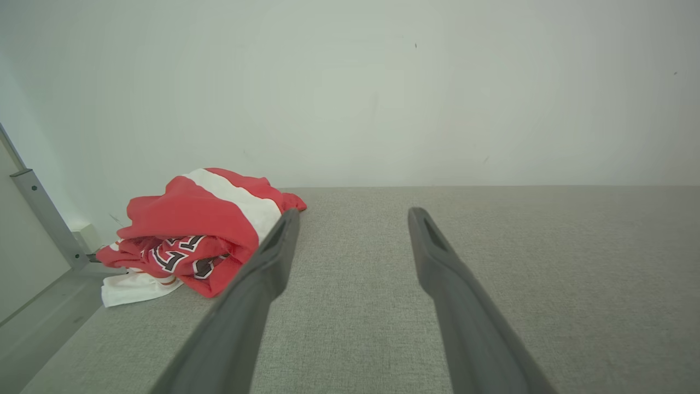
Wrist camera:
depth of pixel [584, 337]
(in mm)
218 millimetres
depth check: pixel [414, 166] beyond pixel [427, 381]? Write 1 for yes and 0 for no.
1
How far back from the lens is pixel [131, 314] in mm?
278 millimetres
